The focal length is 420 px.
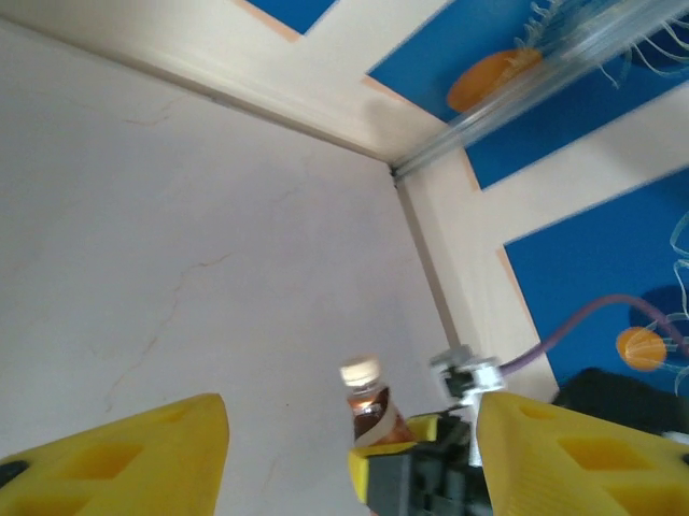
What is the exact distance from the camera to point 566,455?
64mm

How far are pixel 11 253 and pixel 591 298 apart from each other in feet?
2.42

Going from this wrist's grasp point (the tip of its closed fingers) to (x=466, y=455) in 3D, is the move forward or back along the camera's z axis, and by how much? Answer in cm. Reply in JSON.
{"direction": "forward", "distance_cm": 20.6}

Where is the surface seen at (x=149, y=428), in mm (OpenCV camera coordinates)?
(-35, 30, 74)

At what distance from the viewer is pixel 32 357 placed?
0.999 feet

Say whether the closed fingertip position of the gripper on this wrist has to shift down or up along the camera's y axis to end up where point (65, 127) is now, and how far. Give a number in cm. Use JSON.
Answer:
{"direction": "up", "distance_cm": 15.7}

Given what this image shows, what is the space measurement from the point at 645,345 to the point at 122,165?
2.396ft

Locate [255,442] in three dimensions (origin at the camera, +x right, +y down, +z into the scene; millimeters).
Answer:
(-86, 177, 404)

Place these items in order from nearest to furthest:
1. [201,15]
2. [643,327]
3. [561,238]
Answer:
[201,15] → [643,327] → [561,238]

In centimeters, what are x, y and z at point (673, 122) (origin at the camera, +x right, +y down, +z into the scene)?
(47.9, -19.8, 61.1)

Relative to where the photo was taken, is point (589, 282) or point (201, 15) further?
point (589, 282)

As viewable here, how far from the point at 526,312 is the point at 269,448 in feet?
1.68

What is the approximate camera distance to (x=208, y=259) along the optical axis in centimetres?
44.9

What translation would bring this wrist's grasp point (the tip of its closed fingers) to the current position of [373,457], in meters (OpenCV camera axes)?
(0.019, 0.113, 0.218)

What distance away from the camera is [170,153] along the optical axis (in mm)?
470

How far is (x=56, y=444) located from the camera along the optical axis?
6.9 centimetres

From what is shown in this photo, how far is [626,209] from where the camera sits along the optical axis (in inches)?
25.34

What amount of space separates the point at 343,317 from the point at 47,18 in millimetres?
461

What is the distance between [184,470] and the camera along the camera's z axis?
7.2 centimetres

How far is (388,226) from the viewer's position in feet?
2.46

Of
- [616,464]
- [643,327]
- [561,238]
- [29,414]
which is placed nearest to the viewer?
[616,464]

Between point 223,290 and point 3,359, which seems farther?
point 223,290

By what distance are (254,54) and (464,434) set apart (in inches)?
19.27

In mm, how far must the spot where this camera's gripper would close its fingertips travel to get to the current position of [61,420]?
304

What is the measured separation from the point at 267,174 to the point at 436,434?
387mm

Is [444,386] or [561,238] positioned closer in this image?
[444,386]

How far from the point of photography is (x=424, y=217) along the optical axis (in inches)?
34.41
